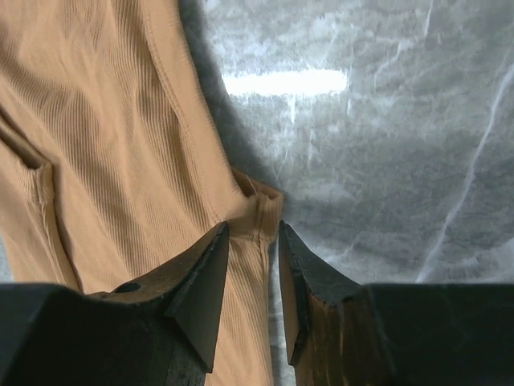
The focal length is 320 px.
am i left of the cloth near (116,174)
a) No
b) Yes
a) No
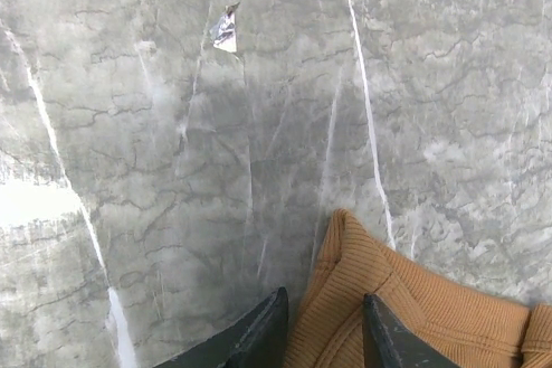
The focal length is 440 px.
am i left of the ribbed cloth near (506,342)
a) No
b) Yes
b) Yes
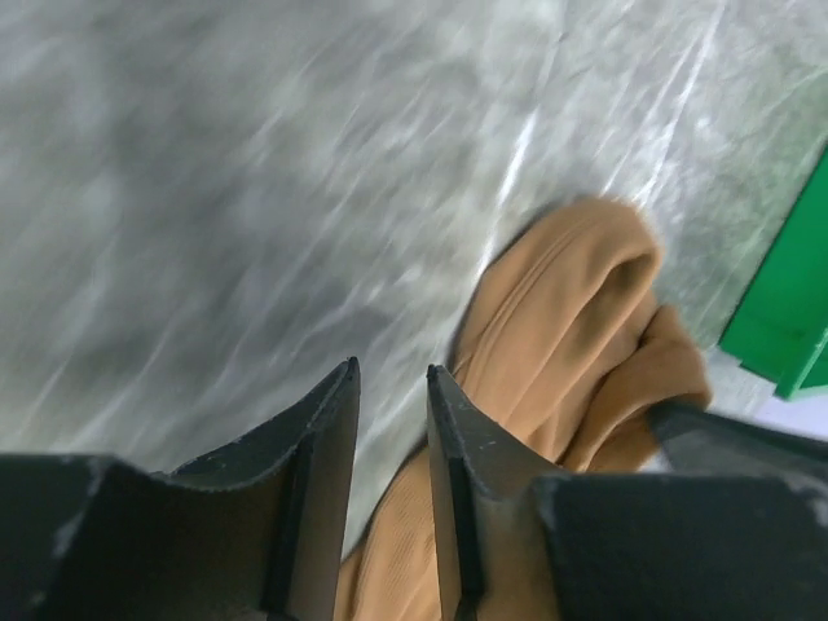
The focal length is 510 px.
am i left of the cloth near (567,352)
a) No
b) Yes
b) Yes
